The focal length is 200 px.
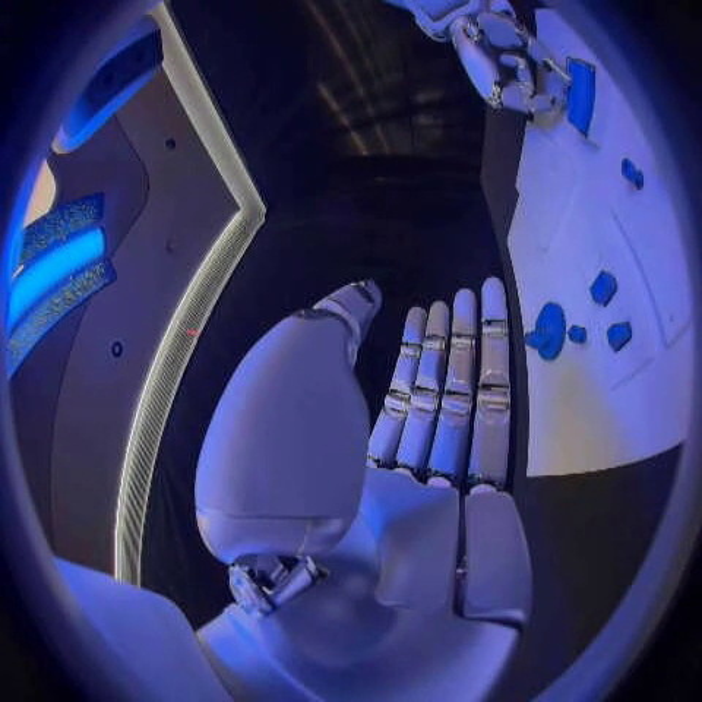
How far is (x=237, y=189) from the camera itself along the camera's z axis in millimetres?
1439

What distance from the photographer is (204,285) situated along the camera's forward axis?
1.271 m

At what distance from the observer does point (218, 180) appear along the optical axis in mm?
1249

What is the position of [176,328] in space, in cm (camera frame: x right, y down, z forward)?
(-130.2, -13.0, 109.9)

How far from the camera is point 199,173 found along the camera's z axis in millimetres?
1077

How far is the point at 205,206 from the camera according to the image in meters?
1.203

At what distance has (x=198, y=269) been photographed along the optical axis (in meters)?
1.242

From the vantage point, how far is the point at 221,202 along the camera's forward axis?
4.354ft

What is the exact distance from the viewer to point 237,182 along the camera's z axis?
142.3 centimetres

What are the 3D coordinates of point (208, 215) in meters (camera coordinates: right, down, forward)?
(-1.218, -0.902, 1.245)

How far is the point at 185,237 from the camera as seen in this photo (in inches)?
43.28
